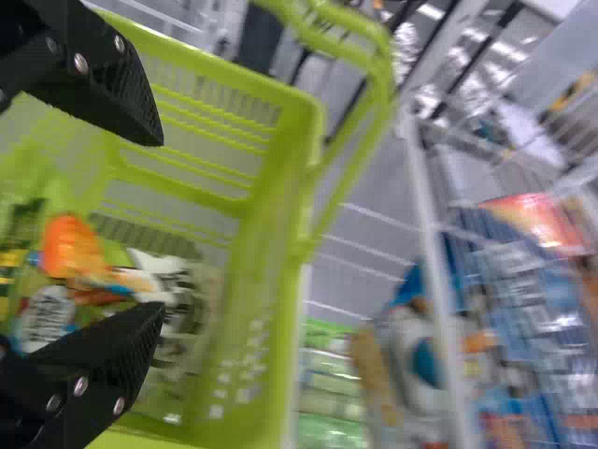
What depth does the camera see the surface at column 147, row 319 at? A rough figure will do.
=> 149mm.
Checking: how far is the surface at column 60, row 395 from my camera right now? A rough figure will do.
=> 97mm.
What's the spatial distance between the surface at column 496, row 224 and the surface at column 425, row 381? A rough figure will do.
=> 184mm.
How far apart are the surface at column 147, row 319 and the surface at column 578, row 345 in real space, point to point? A rough figure will do.
=> 348mm.
